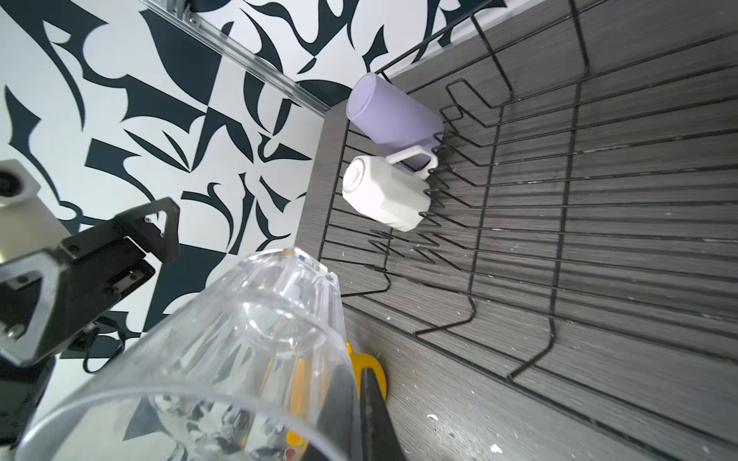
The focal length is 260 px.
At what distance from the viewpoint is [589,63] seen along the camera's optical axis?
27.8 cm

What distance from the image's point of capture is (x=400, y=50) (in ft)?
1.683

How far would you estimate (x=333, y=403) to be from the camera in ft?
0.218

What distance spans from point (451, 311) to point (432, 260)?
6.8cm

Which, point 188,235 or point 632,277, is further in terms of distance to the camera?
point 188,235

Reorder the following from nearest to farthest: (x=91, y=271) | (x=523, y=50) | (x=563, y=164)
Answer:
1. (x=91, y=271)
2. (x=563, y=164)
3. (x=523, y=50)

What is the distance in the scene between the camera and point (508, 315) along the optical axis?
28.1cm

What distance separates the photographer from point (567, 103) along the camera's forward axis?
28.6cm

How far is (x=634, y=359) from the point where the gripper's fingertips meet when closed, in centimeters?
25.7

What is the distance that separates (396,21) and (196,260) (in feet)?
2.104

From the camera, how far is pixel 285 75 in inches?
27.01

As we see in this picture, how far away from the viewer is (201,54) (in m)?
0.595

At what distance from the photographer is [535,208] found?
0.285 meters

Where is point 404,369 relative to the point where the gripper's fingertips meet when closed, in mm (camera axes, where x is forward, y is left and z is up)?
(273, -70, -132)

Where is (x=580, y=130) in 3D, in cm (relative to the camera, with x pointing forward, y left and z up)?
(27.1, -23.7, 10.1)

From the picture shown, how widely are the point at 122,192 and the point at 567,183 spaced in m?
0.758

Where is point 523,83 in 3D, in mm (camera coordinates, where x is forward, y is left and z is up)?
(327, -214, 177)

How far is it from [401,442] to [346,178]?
341 mm

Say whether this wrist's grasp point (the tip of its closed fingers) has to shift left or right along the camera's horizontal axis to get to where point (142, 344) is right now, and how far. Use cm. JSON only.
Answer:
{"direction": "left", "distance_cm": 5.6}

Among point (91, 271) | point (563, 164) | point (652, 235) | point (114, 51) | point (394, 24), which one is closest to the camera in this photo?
point (652, 235)

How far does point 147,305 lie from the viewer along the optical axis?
580 millimetres

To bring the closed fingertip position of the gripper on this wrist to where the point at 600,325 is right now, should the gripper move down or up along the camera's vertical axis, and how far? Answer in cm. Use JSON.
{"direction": "down", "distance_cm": 2.6}

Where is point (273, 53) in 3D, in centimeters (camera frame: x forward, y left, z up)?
(62.2, 19.8, 40.3)

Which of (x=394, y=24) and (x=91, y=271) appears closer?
(x=91, y=271)

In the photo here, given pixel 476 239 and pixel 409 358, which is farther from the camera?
pixel 409 358

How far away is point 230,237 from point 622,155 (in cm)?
72.1

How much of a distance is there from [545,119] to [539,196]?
87 mm
